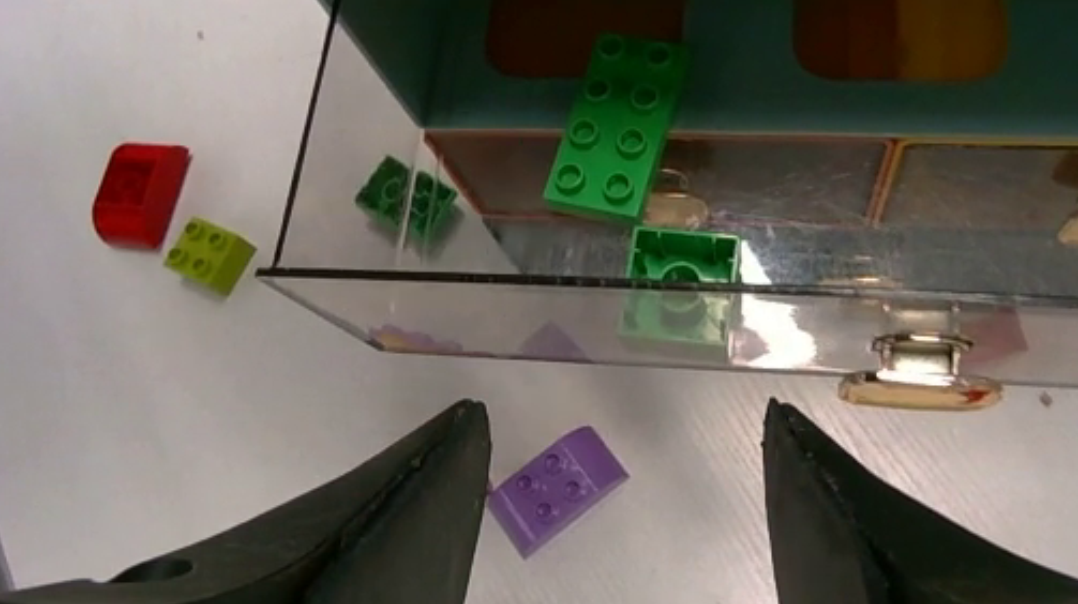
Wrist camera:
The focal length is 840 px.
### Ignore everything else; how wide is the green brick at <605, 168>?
About 3.3cm.

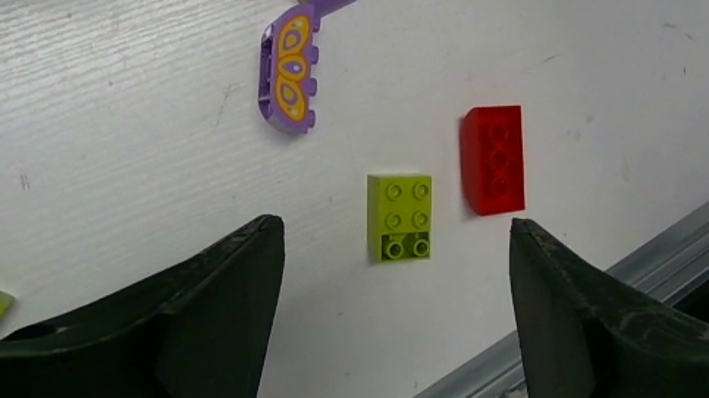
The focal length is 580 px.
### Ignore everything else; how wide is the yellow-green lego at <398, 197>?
About 3.5cm.

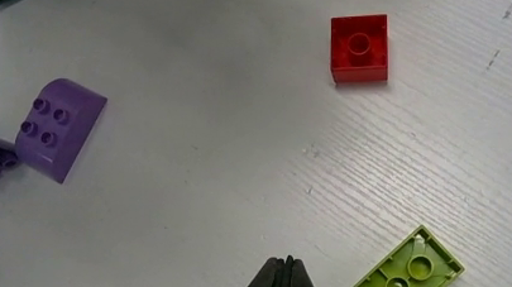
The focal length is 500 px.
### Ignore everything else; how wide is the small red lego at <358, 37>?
About 3.1cm.

